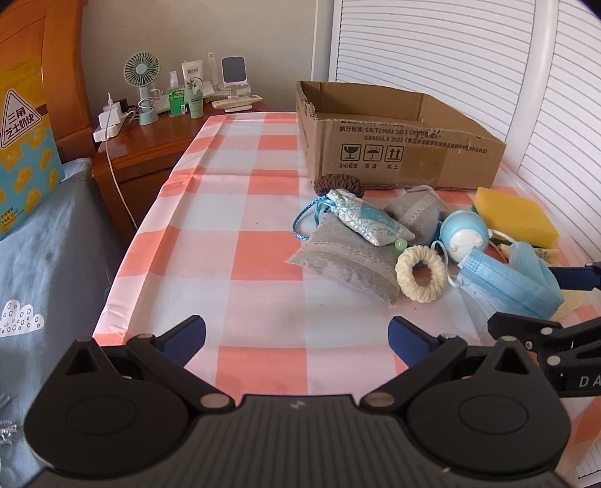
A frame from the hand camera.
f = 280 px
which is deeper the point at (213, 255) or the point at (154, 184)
the point at (154, 184)
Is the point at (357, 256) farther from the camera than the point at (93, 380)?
yes
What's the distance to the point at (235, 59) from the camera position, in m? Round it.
0.61 meters
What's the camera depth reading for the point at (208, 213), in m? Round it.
0.26 meters
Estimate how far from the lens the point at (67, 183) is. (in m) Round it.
0.46 meters
